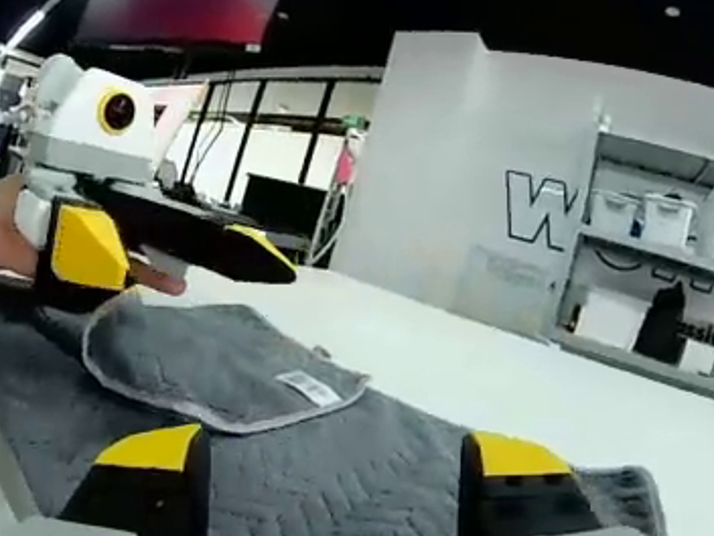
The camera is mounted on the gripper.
**Question:** Please report the distance between the lens and the surface at (429, 376). (in m) Roughly is fine. Digits only.
**Answer:** 0.5

**Question:** Say how far the surface at (585, 185) is from the surface at (406, 212). (in m) Roughly is fine. Digits only.
**Answer:** 1.3

**Question:** Estimate the distance between the camera and the surface at (270, 82). (in m) Roughly is fine. Digits only.
**Answer:** 4.7

**Question:** Which lies at a shorter distance from the camera: the surface at (76, 315) or the surface at (110, 407)?
**Answer:** surface at (110, 407)

**Question:** What depth would a depth sensor at the camera report for the surface at (516, 303)? (in m) Roughly is fine. Digits only.
**Answer:** 2.3

